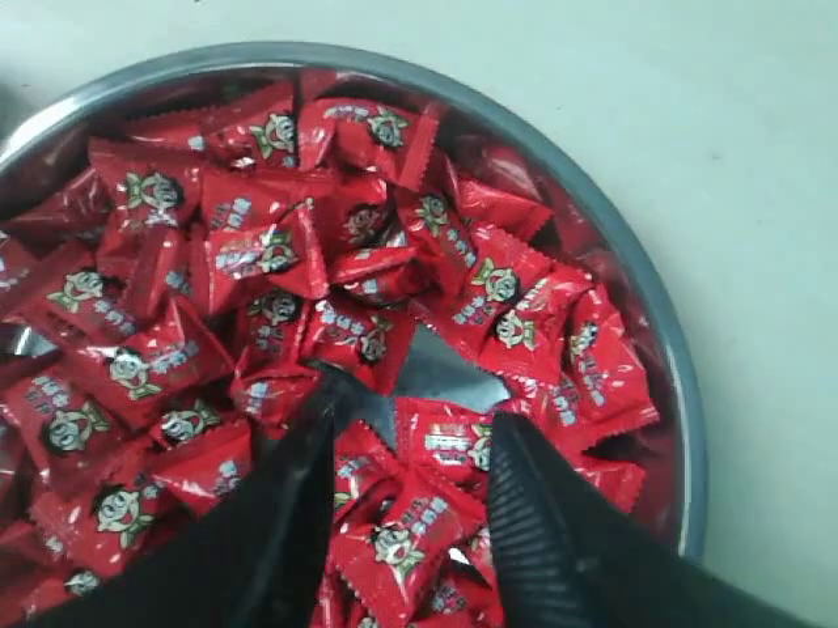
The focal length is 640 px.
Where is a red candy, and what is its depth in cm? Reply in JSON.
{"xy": [385, 140], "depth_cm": 19.0}
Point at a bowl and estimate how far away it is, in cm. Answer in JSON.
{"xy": [502, 149], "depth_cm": 20.4}
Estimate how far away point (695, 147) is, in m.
0.243
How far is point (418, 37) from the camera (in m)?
0.240
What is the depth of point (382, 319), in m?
0.210
